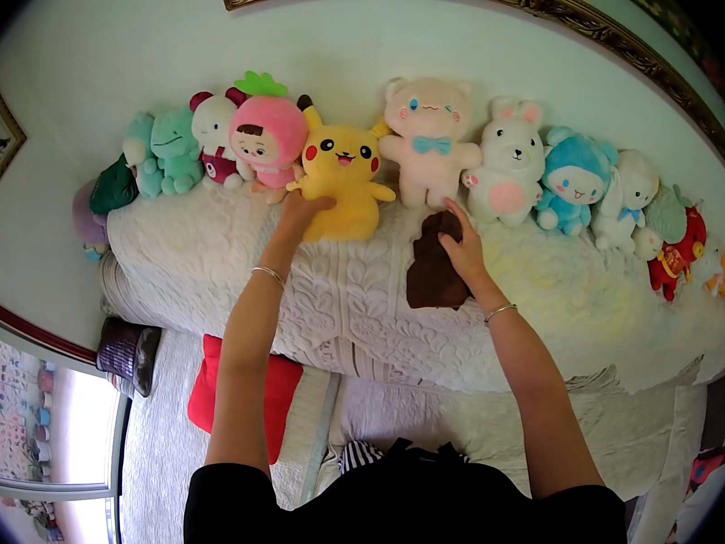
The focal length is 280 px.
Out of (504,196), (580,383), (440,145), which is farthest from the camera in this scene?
(580,383)

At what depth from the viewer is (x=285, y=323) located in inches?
26.04

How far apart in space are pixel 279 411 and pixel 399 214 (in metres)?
0.689

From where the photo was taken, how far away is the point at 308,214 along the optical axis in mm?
444

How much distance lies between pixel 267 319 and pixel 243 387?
115 millimetres

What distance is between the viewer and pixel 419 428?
0.805 metres

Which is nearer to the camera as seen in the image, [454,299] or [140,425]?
[454,299]

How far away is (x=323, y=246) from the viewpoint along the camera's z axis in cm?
54.7

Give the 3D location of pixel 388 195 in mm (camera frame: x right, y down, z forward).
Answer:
(48, -139, 491)

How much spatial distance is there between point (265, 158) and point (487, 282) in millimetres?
432

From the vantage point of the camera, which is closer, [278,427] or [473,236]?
[473,236]

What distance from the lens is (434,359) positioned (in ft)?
2.159

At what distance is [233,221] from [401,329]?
1.455ft

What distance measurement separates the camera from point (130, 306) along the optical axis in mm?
829

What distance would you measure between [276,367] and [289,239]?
54.3 cm

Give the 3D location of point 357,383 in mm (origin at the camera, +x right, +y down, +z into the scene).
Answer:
(-16, 373, 884)

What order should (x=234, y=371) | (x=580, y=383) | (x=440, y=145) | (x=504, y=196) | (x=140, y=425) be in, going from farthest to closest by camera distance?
(x=140, y=425)
(x=580, y=383)
(x=504, y=196)
(x=440, y=145)
(x=234, y=371)

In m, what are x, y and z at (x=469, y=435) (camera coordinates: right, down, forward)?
(0.376, 0.560, 0.790)

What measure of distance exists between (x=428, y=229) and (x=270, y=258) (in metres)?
0.277

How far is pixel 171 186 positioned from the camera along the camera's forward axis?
541 millimetres

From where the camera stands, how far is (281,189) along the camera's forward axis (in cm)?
53.9

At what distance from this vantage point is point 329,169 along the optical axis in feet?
1.455
